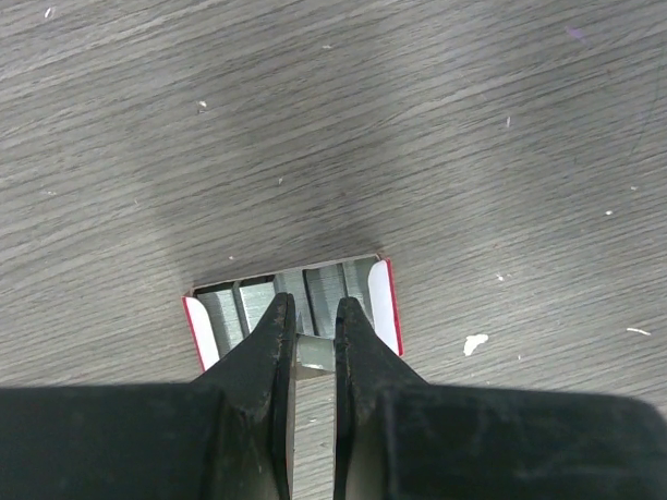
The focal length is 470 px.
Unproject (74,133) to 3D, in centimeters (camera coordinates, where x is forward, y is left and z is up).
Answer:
(15.3, 8.6, 3.9)

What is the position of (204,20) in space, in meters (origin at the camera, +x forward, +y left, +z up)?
(0.147, 0.041, 0.073)

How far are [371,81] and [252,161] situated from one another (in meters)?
0.048

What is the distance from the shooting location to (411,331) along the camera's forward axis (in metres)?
0.179

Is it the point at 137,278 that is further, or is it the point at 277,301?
the point at 137,278

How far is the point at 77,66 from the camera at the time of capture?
0.486 ft

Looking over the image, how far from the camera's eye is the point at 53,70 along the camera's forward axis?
0.485ft

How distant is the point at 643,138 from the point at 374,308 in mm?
111

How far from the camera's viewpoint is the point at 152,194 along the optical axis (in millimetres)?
160

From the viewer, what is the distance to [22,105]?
0.150 meters

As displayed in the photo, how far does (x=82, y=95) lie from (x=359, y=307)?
4.44 inches

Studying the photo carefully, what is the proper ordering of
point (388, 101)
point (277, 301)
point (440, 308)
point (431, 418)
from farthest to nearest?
point (440, 308) → point (388, 101) → point (277, 301) → point (431, 418)

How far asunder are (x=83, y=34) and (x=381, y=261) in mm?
121

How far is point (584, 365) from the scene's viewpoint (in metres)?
0.188

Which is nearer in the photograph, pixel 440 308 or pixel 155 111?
pixel 155 111

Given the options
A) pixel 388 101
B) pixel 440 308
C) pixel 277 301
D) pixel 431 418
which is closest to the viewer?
pixel 431 418

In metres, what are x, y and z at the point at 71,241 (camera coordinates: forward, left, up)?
(0.162, 0.093, 0.003)

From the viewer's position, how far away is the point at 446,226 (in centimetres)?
17.0

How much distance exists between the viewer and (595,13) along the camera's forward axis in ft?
0.507

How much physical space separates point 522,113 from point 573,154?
0.078ft

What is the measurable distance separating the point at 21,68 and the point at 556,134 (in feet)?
0.587

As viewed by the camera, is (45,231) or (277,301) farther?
(45,231)

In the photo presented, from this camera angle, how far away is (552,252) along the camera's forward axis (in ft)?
0.574
